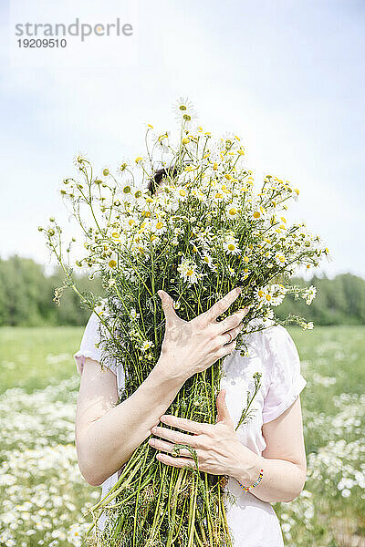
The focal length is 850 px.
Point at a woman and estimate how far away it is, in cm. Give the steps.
Position in the image: (213, 443)
Endpoints: (74, 356), (304, 459)
Apparent size = √((304 − 74)² + (459 − 356)²) = 252 px
Actual size ≈ 43.8 cm
Distance = focal length × actual size ÷ apparent size = 850 × 43.8 ÷ 252 = 147.7 cm
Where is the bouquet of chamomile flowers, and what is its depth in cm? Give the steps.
Position in the image: (196, 274)
Endpoints: (160, 544), (192, 107)
Apparent size = √((192 − 160)² + (544 − 107)²) = 438 px
Actual size ≈ 74.8 cm
Distance = focal length × actual size ÷ apparent size = 850 × 74.8 ÷ 438 = 145.2 cm
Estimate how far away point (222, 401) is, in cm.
145.2
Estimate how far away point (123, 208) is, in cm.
147.5
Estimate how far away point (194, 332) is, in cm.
143.3
